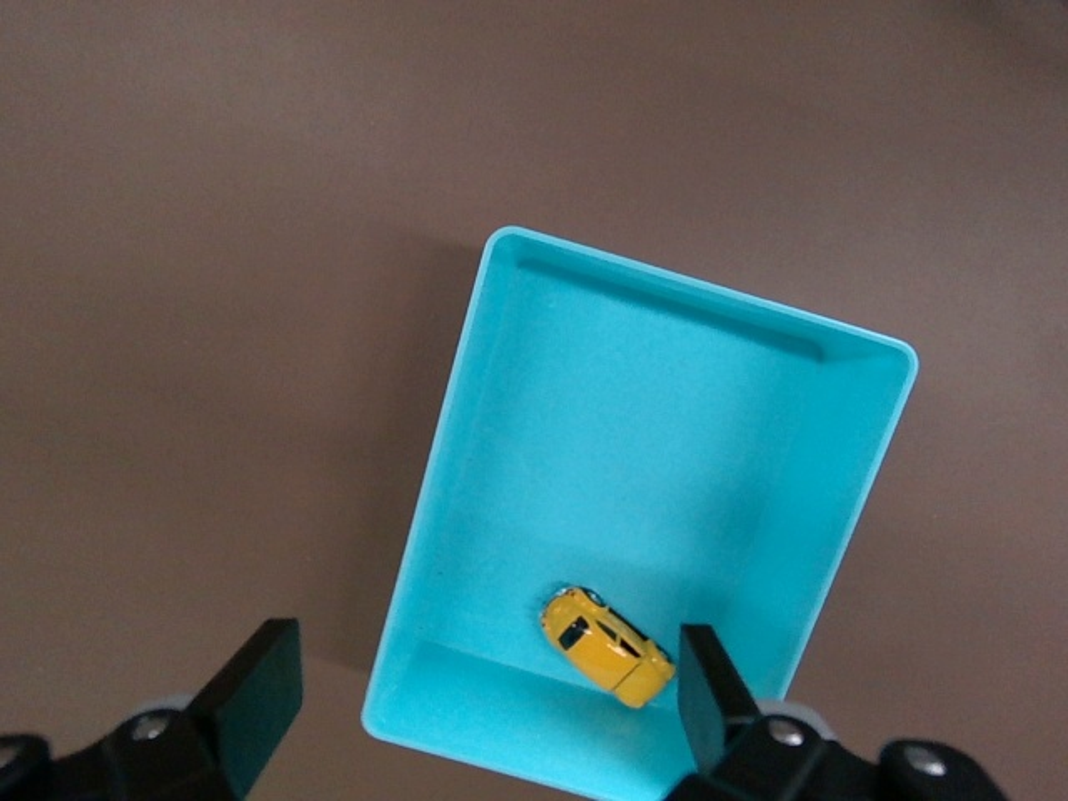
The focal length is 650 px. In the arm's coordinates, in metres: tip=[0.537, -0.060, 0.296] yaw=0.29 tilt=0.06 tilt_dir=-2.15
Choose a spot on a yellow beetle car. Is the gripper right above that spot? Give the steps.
Yellow beetle car: at (613, 654)
Spot straight below the gripper: (539, 421)
Offset right in the picture ≈ 0.052 m
Offset up in the picture ≈ -0.163 m
Picture right, in the arm's axes = (cos(yaw), sin(yaw)) = (cos(0.29), sin(0.29)) = (0.958, 0.286)
Picture up, in the arm's axes = (-sin(yaw), cos(yaw)) = (-0.286, 0.958)
Move = offset right × picture right + offset up × picture up = 0.052 × (0.958, 0.286) + (-0.163) × (-0.286, 0.958) = (0.096, -0.141) m
Target = tip + move = (0.537, -0.060) + (0.096, -0.141) = (0.633, -0.201) m
Distance to move = √(0.096² + (-0.141)²) = 0.171 m
Lined up (within 0.02 m)? 0.171 ≥ 0.02, so no
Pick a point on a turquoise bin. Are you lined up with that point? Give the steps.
Turquoise bin: at (661, 441)
Spot straight below the gripper: (539, 421)
Offset right in the picture ≈ 0.087 m
Offset up in the picture ≈ -0.014 m
Picture right, in the arm's axes = (cos(yaw), sin(yaw)) = (cos(0.29), sin(0.29)) = (0.958, 0.286)
Picture up, in the arm's axes = (-sin(yaw), cos(yaw)) = (-0.286, 0.958)
Move = offset right × picture right + offset up × picture up = 0.087 × (0.958, 0.286) + (-0.014) × (-0.286, 0.958) = (0.087, 0.011) m
Target = tip + move = (0.537, -0.060) + (0.087, 0.011) = (0.624, -0.049) m
Distance to move = √(0.087² + 0.011²) = 0.088 m
Lined up (within 0.02 m)? 0.088 ≥ 0.02, so no
